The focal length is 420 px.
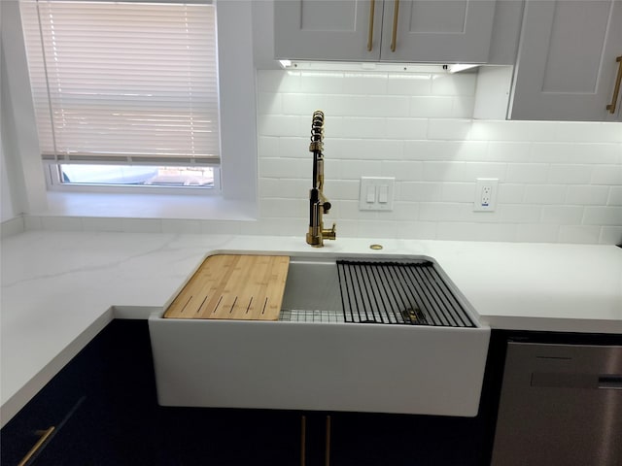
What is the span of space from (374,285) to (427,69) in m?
0.74

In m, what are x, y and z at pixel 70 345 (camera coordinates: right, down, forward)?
(-0.50, 0.24, 0.89)

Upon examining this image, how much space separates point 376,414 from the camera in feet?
3.75

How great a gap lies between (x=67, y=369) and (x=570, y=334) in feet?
4.01

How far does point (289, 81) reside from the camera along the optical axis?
1517mm

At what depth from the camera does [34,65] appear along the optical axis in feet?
5.60

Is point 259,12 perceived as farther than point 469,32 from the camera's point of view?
Yes

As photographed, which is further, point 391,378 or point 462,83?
point 462,83

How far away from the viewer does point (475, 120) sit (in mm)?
1544

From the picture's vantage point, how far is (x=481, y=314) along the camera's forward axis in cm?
108

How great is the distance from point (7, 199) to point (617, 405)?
213 cm

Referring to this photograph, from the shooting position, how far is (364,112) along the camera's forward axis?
1.55 meters

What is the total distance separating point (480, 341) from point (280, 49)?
94 cm

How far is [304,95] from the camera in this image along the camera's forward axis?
153 centimetres

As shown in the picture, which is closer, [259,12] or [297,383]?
[297,383]

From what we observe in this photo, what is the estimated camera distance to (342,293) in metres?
1.26

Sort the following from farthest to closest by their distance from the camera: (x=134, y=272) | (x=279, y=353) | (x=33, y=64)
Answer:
(x=33, y=64) → (x=134, y=272) → (x=279, y=353)

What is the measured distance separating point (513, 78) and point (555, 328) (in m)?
0.71

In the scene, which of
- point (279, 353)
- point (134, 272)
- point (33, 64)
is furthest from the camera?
point (33, 64)

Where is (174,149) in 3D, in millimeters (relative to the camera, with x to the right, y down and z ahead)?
(-588, -362, 1822)

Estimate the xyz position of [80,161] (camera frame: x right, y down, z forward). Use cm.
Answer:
(-100, -31, 184)

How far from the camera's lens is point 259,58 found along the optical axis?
1480 mm

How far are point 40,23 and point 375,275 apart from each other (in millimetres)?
1628
